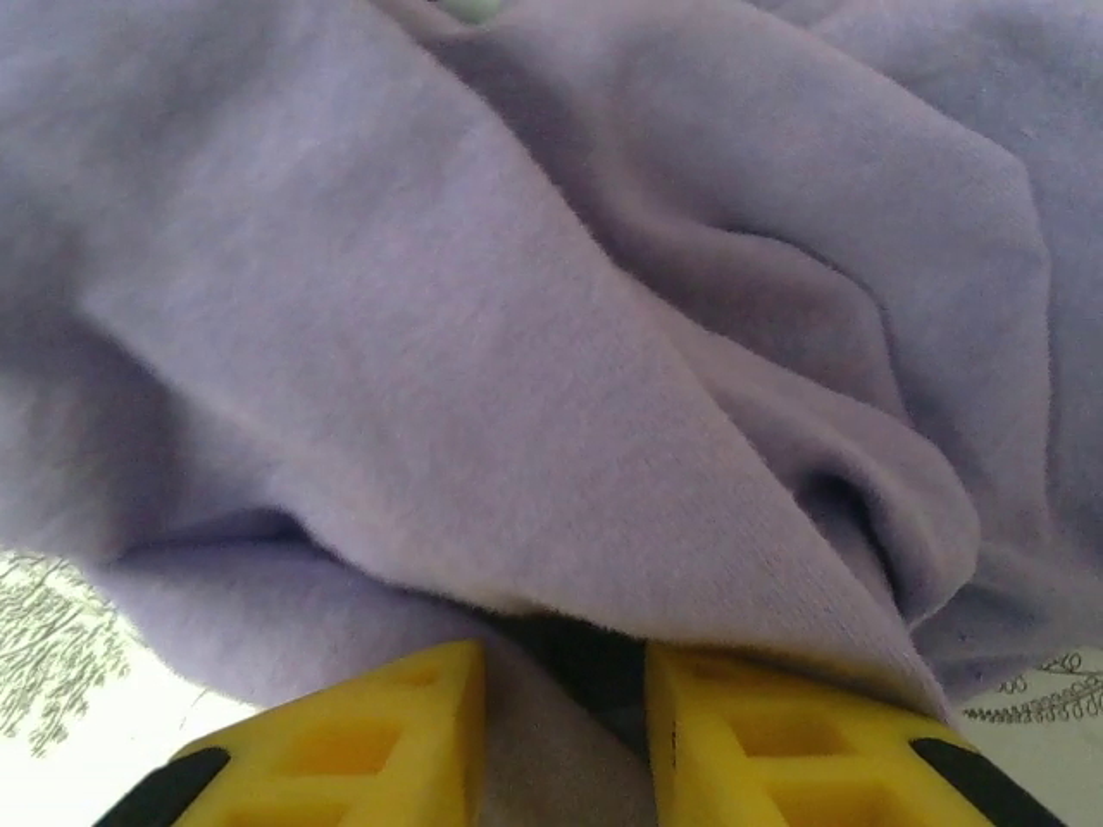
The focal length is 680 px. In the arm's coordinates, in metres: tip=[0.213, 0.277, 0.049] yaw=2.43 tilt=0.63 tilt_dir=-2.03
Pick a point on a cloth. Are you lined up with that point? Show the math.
Cloth: pixel (641, 319)
Spot straight below the gripper: (565, 669)
Error right in the image ≈ 0.014 m
Error up in the image ≈ 0.040 m
Image right, in the arm's axes = (cos(yaw), sin(yaw)) = (cos(2.43), sin(2.43)) = (-0.757, 0.653)
Image up, in the arm's axes = (-sin(yaw), cos(yaw)) = (-0.653, -0.757)
Move = error right × image right + error up × image up = 0.014 × (-0.757, 0.653) + 0.040 × (-0.653, -0.757) = (-0.037, -0.021) m
Goal = tip + move = (0.213, 0.277) + (-0.037, -0.021) = (0.176, 0.256) m
Length of the move = √((-0.037)² + (-0.021)²) = 0.043 m
Lined up (within 0.02 m)? 0.043 ≥ 0.02, so no
